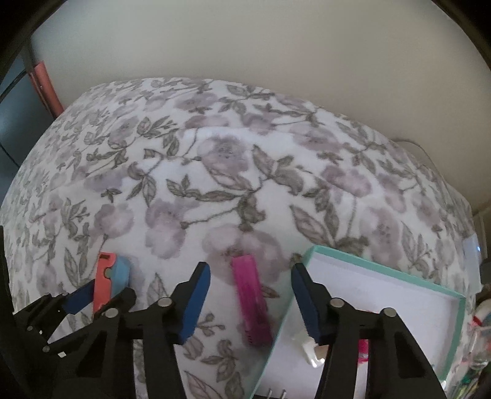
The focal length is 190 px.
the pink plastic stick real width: 2.2 centimeters
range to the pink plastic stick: 14.7 centimeters
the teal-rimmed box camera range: 14.1 centimeters
